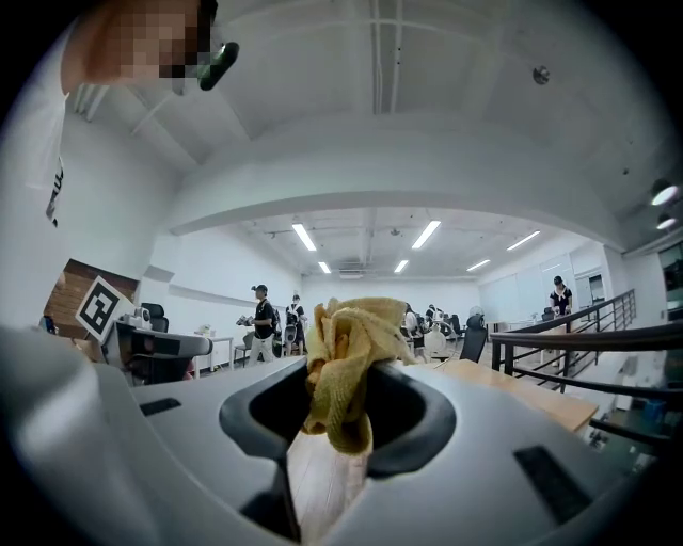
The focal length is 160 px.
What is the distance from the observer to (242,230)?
3.369 metres

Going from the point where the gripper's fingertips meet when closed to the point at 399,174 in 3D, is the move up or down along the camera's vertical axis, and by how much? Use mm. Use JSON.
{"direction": "up", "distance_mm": 928}

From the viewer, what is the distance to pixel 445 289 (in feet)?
17.713

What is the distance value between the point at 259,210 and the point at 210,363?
2.828 metres

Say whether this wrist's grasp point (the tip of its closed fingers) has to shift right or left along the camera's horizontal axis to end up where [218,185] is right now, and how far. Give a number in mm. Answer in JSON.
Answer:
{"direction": "left", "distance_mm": 1406}

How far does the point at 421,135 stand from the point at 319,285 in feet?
17.363

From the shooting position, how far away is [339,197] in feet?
4.145

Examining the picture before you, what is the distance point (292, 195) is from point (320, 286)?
482.9 cm

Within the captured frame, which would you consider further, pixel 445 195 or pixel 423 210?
pixel 423 210

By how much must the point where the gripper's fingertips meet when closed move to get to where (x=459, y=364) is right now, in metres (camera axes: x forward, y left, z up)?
(0.978, -1.007, -0.686)

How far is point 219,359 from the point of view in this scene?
2.472 metres

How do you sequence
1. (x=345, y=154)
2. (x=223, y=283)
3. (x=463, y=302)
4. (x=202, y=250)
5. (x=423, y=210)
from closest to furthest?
(x=345, y=154) < (x=202, y=250) < (x=223, y=283) < (x=423, y=210) < (x=463, y=302)

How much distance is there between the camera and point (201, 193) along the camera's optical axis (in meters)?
1.468

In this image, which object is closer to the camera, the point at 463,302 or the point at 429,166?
the point at 429,166

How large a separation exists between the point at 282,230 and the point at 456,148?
3.642 meters

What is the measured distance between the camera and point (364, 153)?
1.288 metres

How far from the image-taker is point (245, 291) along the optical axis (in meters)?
3.465

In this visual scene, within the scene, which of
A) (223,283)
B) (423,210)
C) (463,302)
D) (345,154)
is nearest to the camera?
(345,154)

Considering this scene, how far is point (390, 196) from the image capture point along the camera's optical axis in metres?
1.228

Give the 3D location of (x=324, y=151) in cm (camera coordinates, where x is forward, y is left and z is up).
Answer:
(133.8, 15.6, 121.7)

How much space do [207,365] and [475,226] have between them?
689.7 cm

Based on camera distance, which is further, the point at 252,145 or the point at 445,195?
the point at 252,145

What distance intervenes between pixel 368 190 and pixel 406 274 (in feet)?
16.327

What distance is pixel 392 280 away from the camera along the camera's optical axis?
566.9 cm

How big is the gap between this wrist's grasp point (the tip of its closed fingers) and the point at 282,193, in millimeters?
1496

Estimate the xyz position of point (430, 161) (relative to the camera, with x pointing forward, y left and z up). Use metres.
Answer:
(1.205, -0.836, 1.079)

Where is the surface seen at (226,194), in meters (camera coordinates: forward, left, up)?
(1.383, 1.201, 0.867)
